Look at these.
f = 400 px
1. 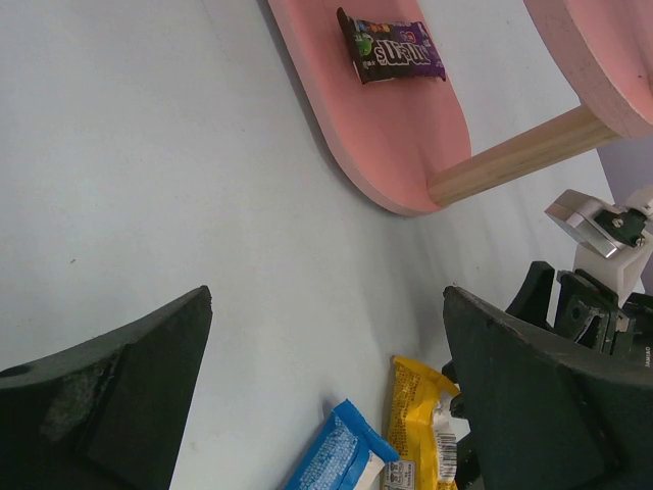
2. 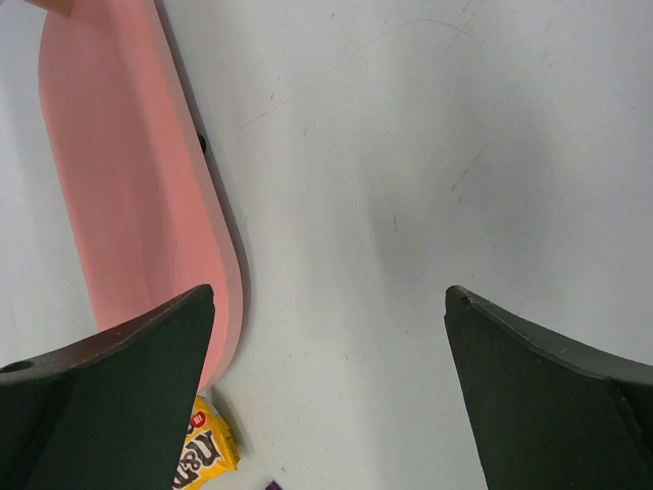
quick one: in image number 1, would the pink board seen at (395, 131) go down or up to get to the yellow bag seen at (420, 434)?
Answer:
Down
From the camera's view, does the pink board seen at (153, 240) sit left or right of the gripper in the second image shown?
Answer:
Left
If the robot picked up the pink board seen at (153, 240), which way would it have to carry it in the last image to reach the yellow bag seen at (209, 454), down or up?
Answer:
Down
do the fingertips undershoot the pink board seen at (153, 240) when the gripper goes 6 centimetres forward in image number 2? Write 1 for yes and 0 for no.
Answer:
1
